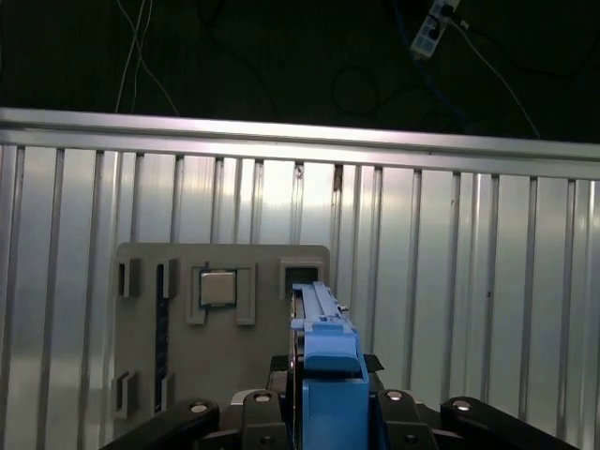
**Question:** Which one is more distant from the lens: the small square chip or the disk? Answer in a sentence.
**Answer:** Out of the small square chip and the disk, the one further from the camera is the small square chip.

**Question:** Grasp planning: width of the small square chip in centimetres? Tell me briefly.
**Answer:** Edge to edge, the small square chip spans 3.2 cm.

